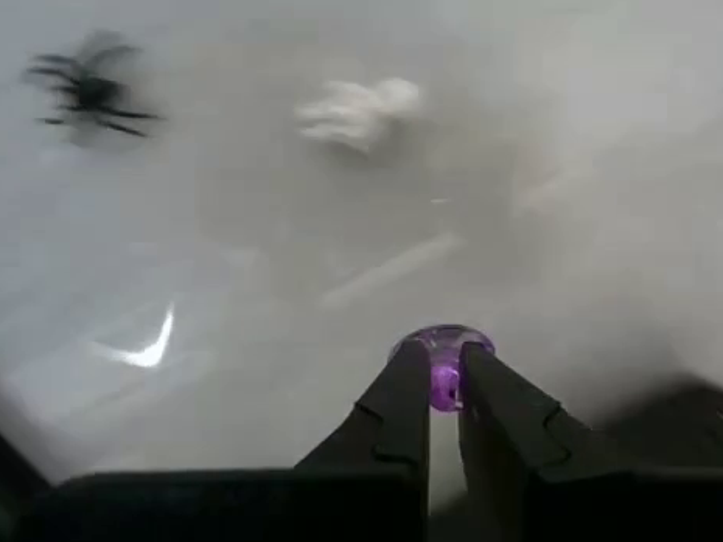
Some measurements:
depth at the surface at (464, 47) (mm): 151
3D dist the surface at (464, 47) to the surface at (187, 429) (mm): 164
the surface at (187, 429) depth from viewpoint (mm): 191
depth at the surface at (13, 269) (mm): 170
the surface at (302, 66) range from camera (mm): 152
